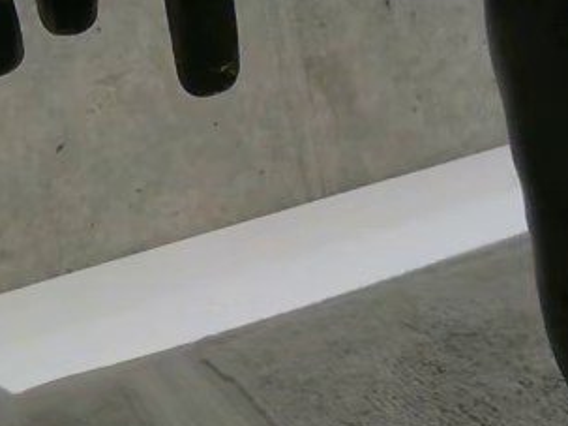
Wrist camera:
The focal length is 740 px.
**Could you work out the distance between the spot at (420, 91) and the spot at (104, 98)?
Options: 116.7 centimeters | 29.1 centimeters | 58.3 centimeters | 233.7 centimeters**
29.1 centimeters

**Where along the depth axis is the spot at (47, 372), counting from the camera?
Options: 8.3 centimeters | 3.8 centimeters | 17.9 centimeters | 38.6 centimeters**
38.6 centimeters

**Estimate how far from the lens the spot at (104, 98) is.
Options: 222.4 centimeters | 433.0 centimeters | 114.2 centimeters | 58.6 centimeters**
58.6 centimeters

